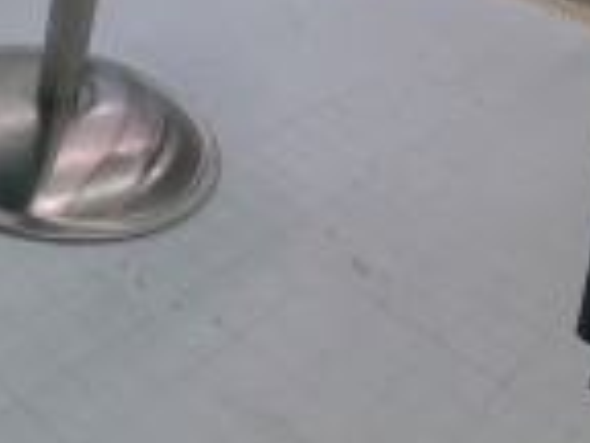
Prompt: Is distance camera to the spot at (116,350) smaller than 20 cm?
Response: no

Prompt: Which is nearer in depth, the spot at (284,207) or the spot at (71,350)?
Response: spot at (71,350)

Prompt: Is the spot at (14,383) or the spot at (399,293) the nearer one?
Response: spot at (14,383)

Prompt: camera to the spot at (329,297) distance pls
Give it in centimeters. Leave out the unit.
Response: 34.7

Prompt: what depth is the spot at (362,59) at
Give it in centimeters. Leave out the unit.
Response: 52.9

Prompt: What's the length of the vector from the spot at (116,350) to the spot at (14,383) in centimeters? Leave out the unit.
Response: 3.7

